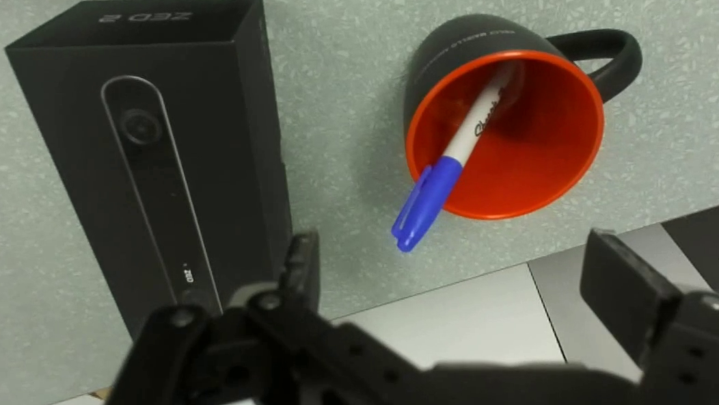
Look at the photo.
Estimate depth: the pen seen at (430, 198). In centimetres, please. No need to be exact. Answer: ~23 cm
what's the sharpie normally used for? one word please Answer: writing
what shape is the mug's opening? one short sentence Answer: the mug's opening is round.
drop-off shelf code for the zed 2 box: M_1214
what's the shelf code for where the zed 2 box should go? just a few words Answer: shelf code M_1214
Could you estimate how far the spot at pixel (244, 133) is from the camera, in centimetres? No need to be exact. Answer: ~24 cm
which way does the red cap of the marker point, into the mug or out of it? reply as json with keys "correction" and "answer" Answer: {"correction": "the cap is blue, not red", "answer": "out of the mug"}
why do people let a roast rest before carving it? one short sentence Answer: resting helps the meat hold on to its juices when it's cut.
